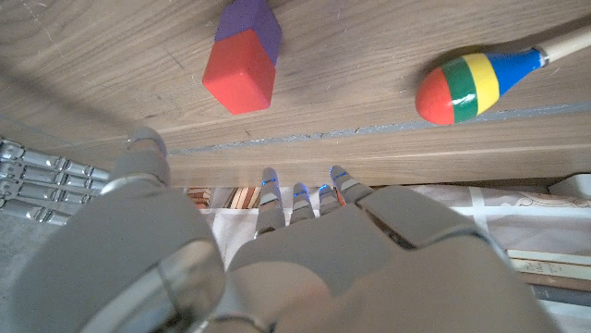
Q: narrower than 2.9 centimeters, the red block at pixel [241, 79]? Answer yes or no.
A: no
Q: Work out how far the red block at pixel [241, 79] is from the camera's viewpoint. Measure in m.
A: Looks like 0.150 meters.
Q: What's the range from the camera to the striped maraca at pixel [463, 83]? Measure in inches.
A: The depth is 7.1 inches.
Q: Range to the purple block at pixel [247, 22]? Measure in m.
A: Approximately 0.161 meters.
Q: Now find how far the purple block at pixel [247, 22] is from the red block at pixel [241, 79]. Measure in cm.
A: 4.7 centimeters or so.
